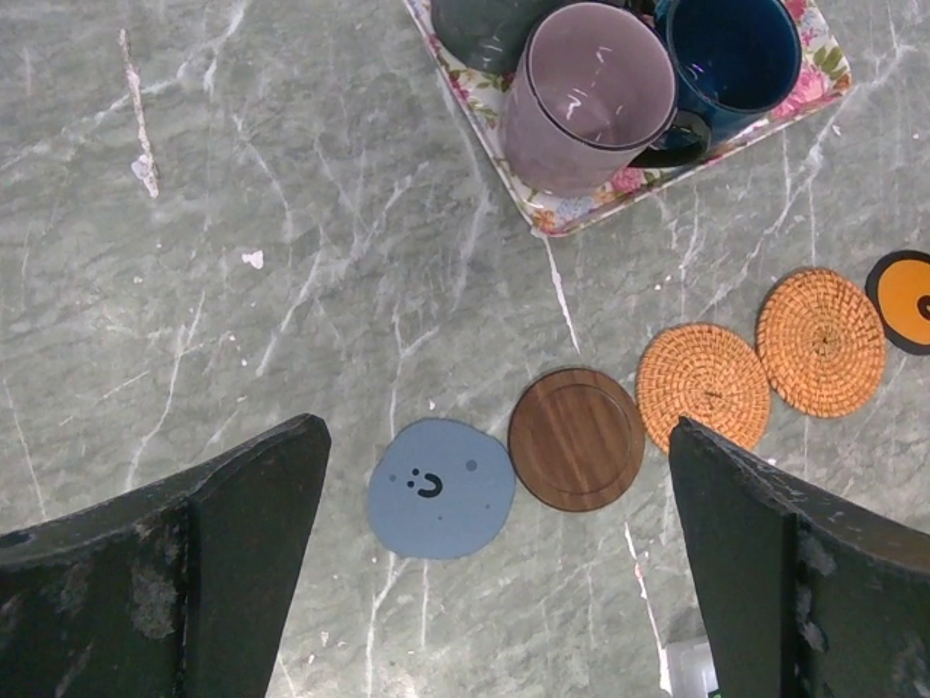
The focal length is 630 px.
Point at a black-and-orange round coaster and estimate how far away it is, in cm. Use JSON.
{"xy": [913, 290], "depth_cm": 48.2}
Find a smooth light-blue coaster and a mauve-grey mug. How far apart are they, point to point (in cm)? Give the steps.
Smooth light-blue coaster: pixel (442, 486), depth ≈ 37.7 cm
Mauve-grey mug: pixel (592, 90), depth ≈ 39.4 cm
Difference in the image plane ≈ 26.2 cm
Depth difference = 39.4 - 37.7 = 1.7 cm
Distance = √(difference in the image plane² + depth difference²) = √(26.2² + 1.7²) = 26.3 cm
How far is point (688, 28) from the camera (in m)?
0.404
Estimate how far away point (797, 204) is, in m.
0.469
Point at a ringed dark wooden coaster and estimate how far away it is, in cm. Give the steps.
Pixel: (574, 422)
Edge pixels: (554, 373), (599, 508)
Size in pixels = √((599 - 554)² + (508 - 373)²) = 142 px
Physical size ≈ 9.0 cm
Depth = focal length × physical size / size in pixels = 630 × 9.0 / 142 = 39.9 cm
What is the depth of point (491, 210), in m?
0.410
